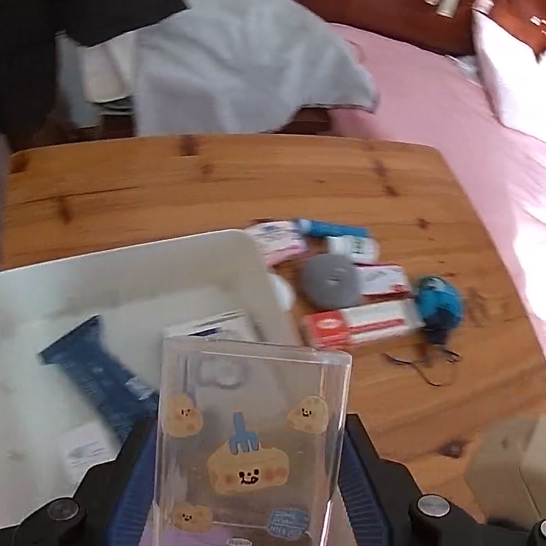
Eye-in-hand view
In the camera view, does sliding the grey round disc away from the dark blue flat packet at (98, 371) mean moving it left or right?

right

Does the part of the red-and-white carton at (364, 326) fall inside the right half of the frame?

yes

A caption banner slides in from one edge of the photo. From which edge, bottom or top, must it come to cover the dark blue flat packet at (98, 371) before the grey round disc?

bottom

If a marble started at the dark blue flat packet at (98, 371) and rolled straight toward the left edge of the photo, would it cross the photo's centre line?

no

